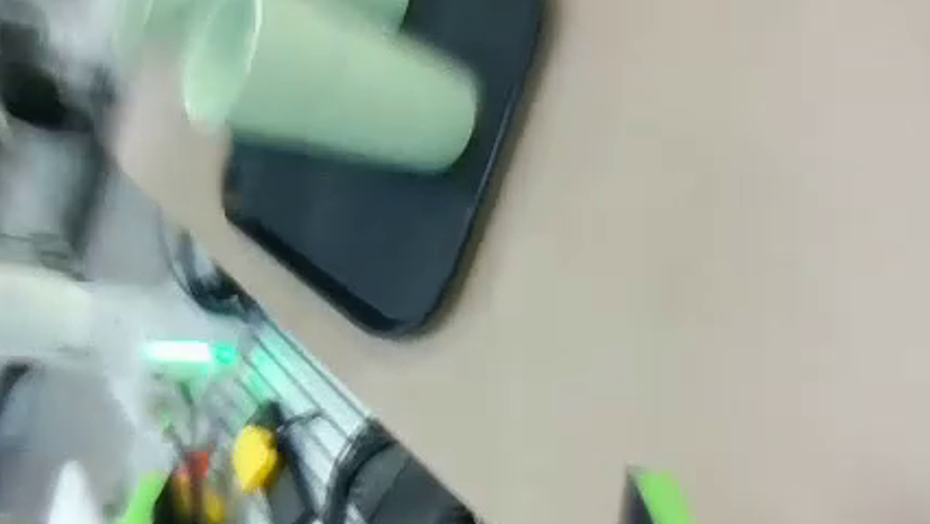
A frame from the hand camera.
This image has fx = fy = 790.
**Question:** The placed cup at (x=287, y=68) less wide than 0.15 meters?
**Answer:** yes

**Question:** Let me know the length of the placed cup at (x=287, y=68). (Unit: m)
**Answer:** 0.177 meters

